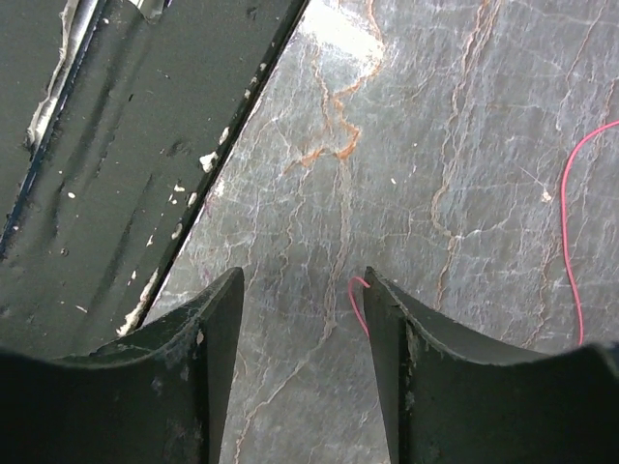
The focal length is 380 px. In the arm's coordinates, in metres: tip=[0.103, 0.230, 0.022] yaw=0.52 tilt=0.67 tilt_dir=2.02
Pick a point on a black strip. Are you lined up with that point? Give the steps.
Black strip: at (116, 126)
Going straight down, the gripper lands at: (300, 268)
Gap right in the picture ≈ -0.070 m
Gap up in the picture ≈ 0.059 m
Picture right, in the arm's axes = (cos(yaw), sin(yaw)) = (cos(0.52), sin(0.52)) = (0.868, 0.497)
Picture up, in the arm's axes = (-sin(yaw), cos(yaw)) = (-0.497, 0.868)
Move = gap right × picture right + gap up × picture up = -0.070 × (0.868, 0.497) + 0.059 × (-0.497, 0.868) = (-0.090, 0.016) m
New position = tip + move = (0.103, 0.230) + (-0.090, 0.016) = (0.013, 0.246) m
Length of the move = √((-0.090)² + 0.016²) = 0.091 m
Lined up (within 0.02 m)? 0.091 ≥ 0.02, so no
